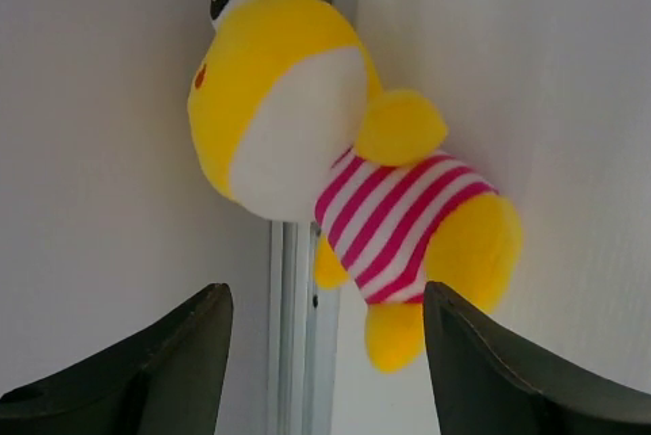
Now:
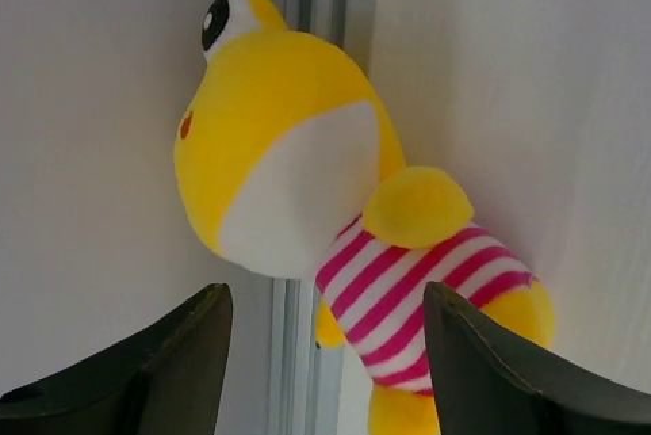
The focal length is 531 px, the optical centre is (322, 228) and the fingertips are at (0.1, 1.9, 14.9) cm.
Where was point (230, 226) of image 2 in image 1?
[240, 164]
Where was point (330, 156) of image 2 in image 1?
[325, 91]
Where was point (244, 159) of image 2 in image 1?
[251, 98]
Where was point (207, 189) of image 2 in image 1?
[219, 130]
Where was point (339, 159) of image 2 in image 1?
[333, 93]
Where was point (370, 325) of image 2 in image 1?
[362, 243]
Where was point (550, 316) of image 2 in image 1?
[518, 228]
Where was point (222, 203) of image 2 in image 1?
[232, 142]
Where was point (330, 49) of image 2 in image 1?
[322, 4]
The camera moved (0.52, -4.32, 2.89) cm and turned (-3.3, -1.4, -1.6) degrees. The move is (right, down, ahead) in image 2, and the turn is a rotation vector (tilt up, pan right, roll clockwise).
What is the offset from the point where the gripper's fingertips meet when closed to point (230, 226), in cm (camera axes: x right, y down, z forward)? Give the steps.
Same point in image 1: (240, 164)
Lens distortion: small
Without the rotation = (240, 164) rotated by (3.3, 1.4, 1.6) degrees = (255, 131)
Shift in y = 131 − 226 = -95 px
Pixels from centre = 131 − 228 = -97 px
Depth = (focal length × move down − pixels from centre × move ahead) / shift = (531 × (-4.32) − (-97) × 2.89) / (-95) = (-2293.92 − (-280.33)) / (-95) = -2013.59 / (-95) = 21.2 cm
Right of the camera = (x − centre x) × depth / focal length = (230 − 322) × 21.2 / 531 = -3.7 cm
Down from the camera = (y − centre y) × depth / focal length = (226 − 228) × 21.2 / 531 = -0.1 cm
From the fingertips = (right, down, depth) − fingertips = (-3.7, -0.1, 21.2) − (0.1, 1.9, 14.9) = (-3.8, -2.0, 6.3) cm
Would the fingertips close on that exact spot? no
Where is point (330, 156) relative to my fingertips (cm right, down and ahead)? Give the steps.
Same point in image 1: (325, 91)
Lens distortion: small
Without the rotation = (325, 91) rotated by (3.3, 1.4, 1.6) degrees = (342, 58)
Shift in y = 58 − 156 = -98 px
Pixels from centre = 58 − 228 = -170 px
Depth = (focal length × move down − pixels from centre × move ahead) / shift = (531 × (-4.32) − (-170) × 2.89) / (-98) = (-2293.92 − (-491.3)) / (-98) = -1802.62 / (-98) = 18.4 cm
Right of the camera = (x − centre x) × depth / focal length = (330 − 322) × 18.4 / 531 = 0.3 cm
Down from the camera = (y − centre y) × depth / focal length = (156 − 228) × 18.4 / 531 = -2.5 cm
From the fingertips = (right, down, depth) − fingertips = (0.3, -2.5, 18.4) − (0.1, 1.9, 14.9) = (0.2, -4.4, 3.5) cm
Would the fingertips close on that exact spot? no
